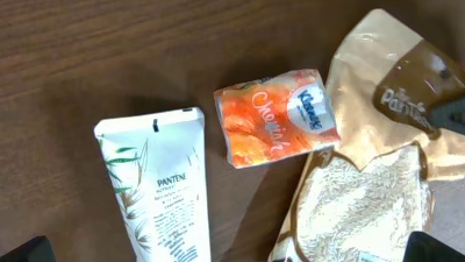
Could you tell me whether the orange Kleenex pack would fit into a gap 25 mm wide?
No
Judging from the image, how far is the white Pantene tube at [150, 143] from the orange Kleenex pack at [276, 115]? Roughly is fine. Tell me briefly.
Just about 82 mm.
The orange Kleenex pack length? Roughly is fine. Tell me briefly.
Best guess, 74 mm.
